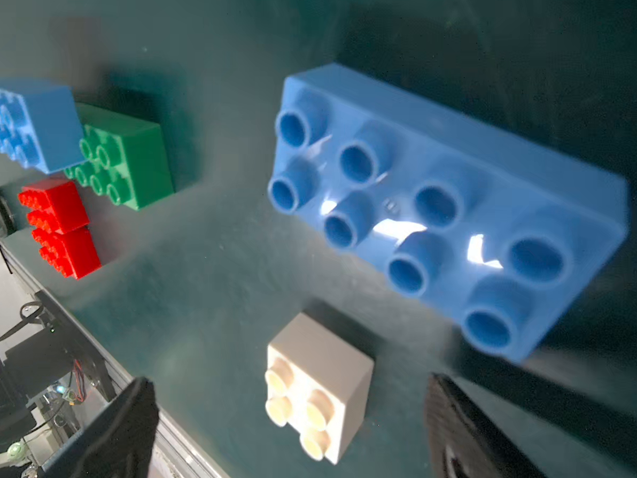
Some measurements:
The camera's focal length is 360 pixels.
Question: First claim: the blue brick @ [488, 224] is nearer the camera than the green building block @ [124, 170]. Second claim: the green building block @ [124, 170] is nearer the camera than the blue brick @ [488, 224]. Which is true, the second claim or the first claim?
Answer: the first claim

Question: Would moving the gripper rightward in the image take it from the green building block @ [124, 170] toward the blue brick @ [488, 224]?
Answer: yes

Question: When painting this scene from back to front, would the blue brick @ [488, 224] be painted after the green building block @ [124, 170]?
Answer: yes

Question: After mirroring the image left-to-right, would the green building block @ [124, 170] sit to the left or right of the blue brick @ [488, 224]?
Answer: right

